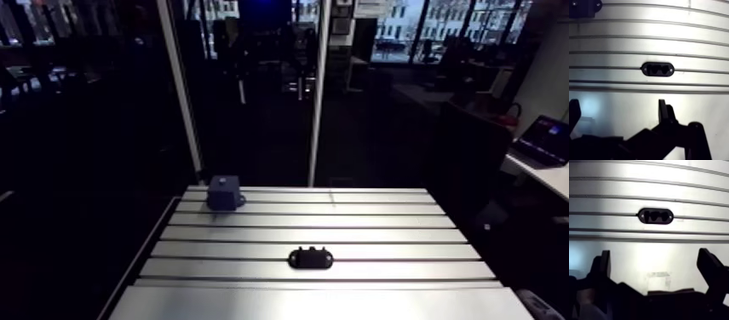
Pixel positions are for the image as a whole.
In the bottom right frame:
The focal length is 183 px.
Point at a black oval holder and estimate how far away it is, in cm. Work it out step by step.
Location: (656, 216)
Edges: (636, 215), (673, 217)
Span in pixels = √((673 − 636)² + (217 − 215)²) = 37 px
True span ≈ 10.8 cm
Depth = focal length × true span / span in pixels = 183 × 10.8 / 37 = 53.4 cm
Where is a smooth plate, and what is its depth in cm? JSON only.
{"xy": [626, 255], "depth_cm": 55.6}
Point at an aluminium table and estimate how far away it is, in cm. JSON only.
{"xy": [612, 189], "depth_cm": 48.8}
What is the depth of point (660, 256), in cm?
56.5
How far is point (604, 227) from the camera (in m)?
0.528
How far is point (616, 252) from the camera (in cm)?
55.0
